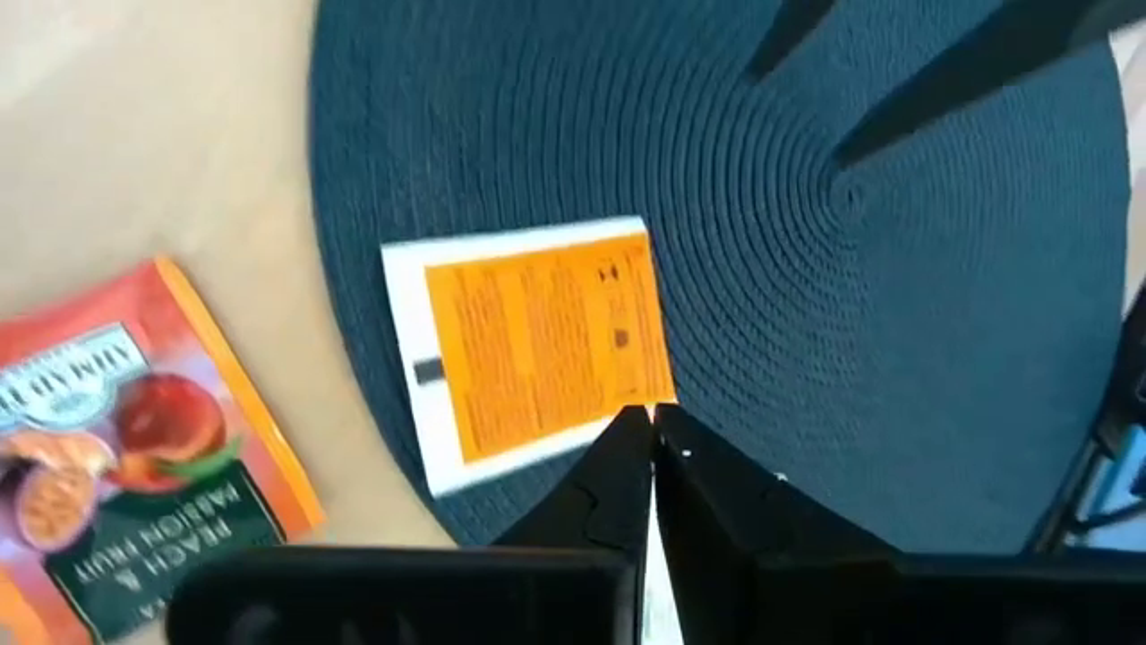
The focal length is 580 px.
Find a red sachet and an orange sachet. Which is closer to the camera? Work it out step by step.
Red sachet: at (126, 450), depth ≈ 13.7 cm
Orange sachet: at (541, 341), depth ≈ 18.1 cm
Comparison: 13.7 < 18.1
Closer: red sachet
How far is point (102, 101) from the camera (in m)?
0.136
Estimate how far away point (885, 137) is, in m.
0.120
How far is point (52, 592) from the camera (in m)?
0.132
